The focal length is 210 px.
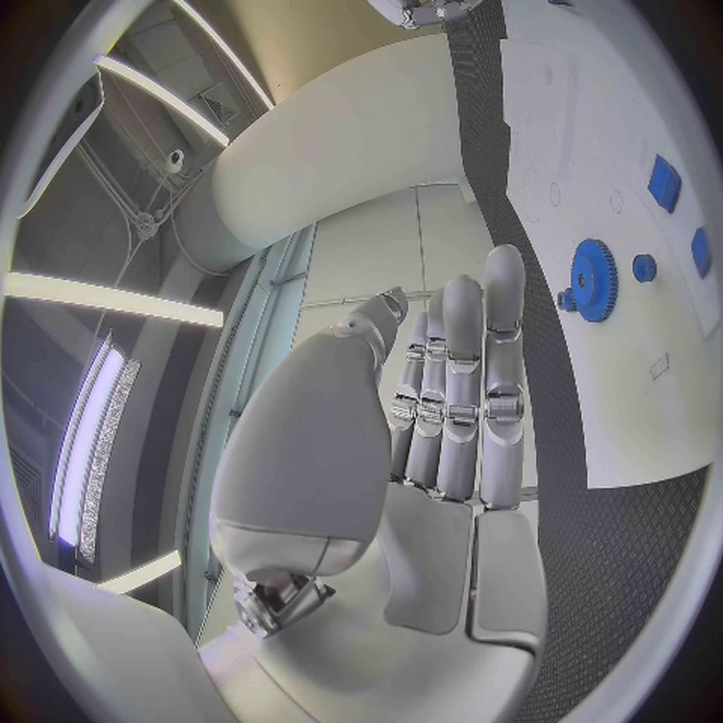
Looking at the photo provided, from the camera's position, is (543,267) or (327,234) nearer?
(543,267)

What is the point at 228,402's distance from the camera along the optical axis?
1628mm

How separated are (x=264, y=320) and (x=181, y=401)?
1.057 meters

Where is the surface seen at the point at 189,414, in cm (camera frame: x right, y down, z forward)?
(-143.1, 33.3, 128.8)

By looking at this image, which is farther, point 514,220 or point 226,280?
point 226,280

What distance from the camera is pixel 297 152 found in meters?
0.861

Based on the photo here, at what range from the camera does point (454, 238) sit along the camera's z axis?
1150 mm

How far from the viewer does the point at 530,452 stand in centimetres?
82.0

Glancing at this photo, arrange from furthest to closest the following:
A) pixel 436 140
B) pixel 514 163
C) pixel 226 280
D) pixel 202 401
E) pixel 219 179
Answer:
pixel 226 280 → pixel 202 401 → pixel 219 179 → pixel 436 140 → pixel 514 163

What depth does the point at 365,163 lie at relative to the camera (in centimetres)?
87.8

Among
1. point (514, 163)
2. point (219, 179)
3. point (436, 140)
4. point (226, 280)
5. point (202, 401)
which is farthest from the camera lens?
point (226, 280)

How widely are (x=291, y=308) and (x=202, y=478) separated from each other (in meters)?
1.504

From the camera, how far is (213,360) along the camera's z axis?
1430 millimetres

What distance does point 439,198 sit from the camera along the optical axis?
1247mm

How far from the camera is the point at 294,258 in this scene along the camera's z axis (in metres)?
2.100

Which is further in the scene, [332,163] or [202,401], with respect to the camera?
[202,401]

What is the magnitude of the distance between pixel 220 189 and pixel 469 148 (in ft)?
5.076

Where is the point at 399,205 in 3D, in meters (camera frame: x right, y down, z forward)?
(0.265, -0.967, 1.380)

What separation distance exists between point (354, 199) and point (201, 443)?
1.861 m

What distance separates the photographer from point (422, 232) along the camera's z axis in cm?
125.3

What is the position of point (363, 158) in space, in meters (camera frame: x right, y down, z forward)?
(-0.007, -0.843, 0.857)

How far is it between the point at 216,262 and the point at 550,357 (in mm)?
2307

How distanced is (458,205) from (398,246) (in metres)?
0.495
